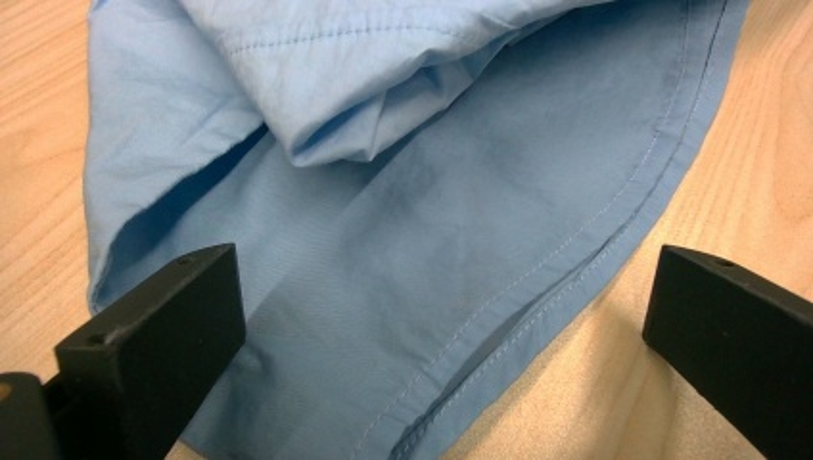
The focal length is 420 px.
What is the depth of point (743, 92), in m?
0.13
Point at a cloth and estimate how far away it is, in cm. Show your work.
Pixel: (432, 288)
Opposite edges: (89, 230), (647, 230)
Span in the image = 647 - 89 = 558 px
Actual span ~ 12.8 cm
Depth = focal length * actual span / span in the image = 420 * 12.8 / 558 = 9.6 cm
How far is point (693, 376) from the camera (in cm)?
7.5
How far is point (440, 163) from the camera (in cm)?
11.8
